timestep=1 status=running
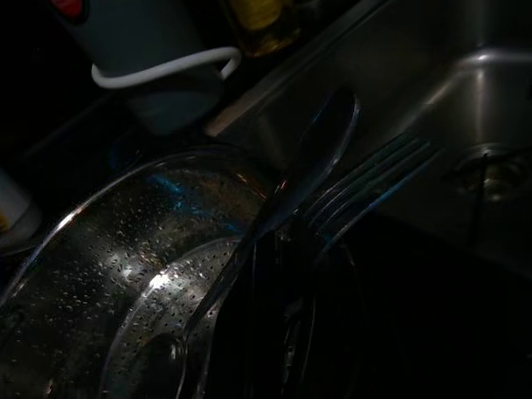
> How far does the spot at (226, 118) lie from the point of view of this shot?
39.3 centimeters
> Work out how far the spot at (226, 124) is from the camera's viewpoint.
38.8 centimeters
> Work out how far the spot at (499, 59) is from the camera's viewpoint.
55.1 centimeters
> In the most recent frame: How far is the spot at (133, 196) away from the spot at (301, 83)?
29.7 centimeters
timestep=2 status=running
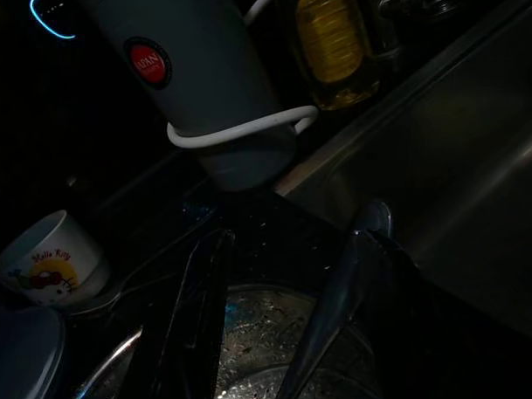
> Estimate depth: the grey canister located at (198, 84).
30.9 centimeters
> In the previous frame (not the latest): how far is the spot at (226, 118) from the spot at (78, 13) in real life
16.2 centimeters
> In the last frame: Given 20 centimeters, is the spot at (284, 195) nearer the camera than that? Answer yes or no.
no
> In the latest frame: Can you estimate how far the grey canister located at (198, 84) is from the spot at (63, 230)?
18.9 centimeters
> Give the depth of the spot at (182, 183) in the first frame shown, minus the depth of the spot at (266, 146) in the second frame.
-16.9 centimeters
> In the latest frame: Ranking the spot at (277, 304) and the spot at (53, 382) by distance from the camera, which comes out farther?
the spot at (53, 382)
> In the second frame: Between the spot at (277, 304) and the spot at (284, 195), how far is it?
18.6 centimeters
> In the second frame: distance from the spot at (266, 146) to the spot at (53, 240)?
21.8 centimeters
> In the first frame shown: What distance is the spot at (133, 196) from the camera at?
19.1 centimeters
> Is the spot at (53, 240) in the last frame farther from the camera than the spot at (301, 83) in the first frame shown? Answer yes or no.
no
